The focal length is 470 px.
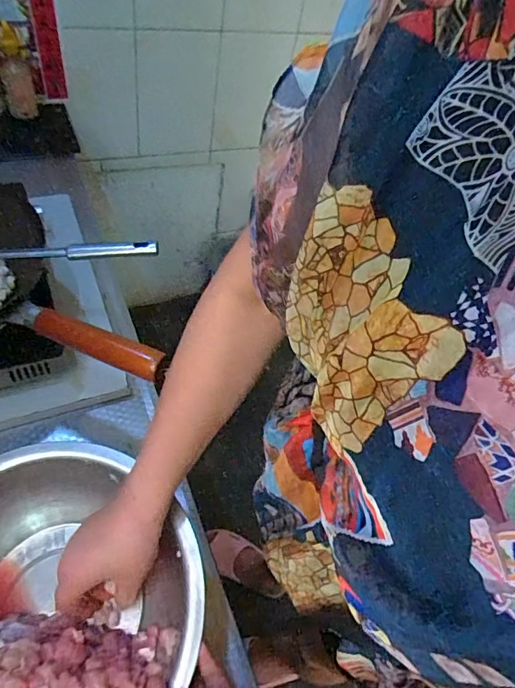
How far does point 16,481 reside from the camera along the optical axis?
1.584ft

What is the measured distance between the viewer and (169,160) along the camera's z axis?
130.7 centimetres

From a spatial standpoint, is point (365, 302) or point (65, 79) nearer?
point (365, 302)

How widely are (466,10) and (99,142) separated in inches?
45.96

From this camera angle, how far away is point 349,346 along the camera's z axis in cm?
21.8

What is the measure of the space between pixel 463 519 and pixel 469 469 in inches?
0.86

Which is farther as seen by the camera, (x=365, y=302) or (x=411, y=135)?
(x=365, y=302)

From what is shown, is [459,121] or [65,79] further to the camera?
[65,79]

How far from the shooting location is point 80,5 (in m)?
0.953

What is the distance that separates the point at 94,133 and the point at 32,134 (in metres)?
0.151

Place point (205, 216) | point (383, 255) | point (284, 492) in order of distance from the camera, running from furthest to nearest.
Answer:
point (205, 216)
point (284, 492)
point (383, 255)

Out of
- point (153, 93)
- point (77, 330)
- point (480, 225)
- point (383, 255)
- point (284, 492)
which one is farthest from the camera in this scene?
point (153, 93)

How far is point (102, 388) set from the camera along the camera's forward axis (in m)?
0.636

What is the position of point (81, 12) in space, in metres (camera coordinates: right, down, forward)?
(-0.363, -0.686, 0.963)

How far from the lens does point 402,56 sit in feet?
0.592

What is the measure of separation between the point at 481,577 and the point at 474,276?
0.120 m

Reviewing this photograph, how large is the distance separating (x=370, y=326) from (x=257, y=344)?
18.0 centimetres

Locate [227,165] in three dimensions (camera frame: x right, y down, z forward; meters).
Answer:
(-0.088, -0.530, 1.389)

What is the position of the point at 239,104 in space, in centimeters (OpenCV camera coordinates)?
(-5.4, -69.6, 135.4)

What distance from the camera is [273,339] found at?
0.387m

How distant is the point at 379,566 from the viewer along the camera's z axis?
244 mm

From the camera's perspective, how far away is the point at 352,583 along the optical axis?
0.839 ft

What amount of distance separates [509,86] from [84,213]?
4.205ft
